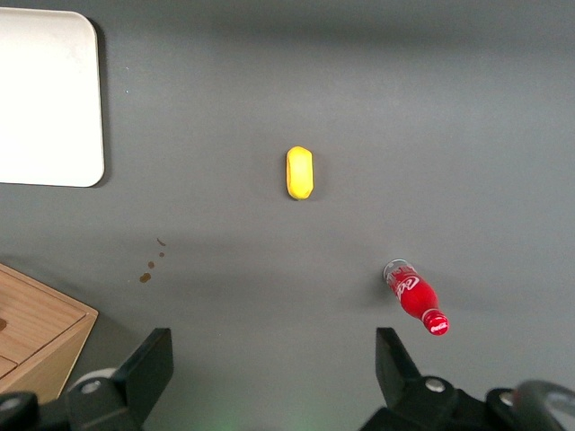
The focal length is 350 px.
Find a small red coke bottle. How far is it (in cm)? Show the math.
Location: (414, 292)
Opposite edges: (404, 309), (429, 286)
Span in the image = √((429 − 404)² + (309 − 286)²) = 34 px
Real span ≈ 5.0 cm
Distance from the camera = focal length × real span ÷ span in the image = 350 × 5.0 ÷ 34 = 51.5 cm
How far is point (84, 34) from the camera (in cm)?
53.1
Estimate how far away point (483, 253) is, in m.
0.602
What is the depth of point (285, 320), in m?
0.626
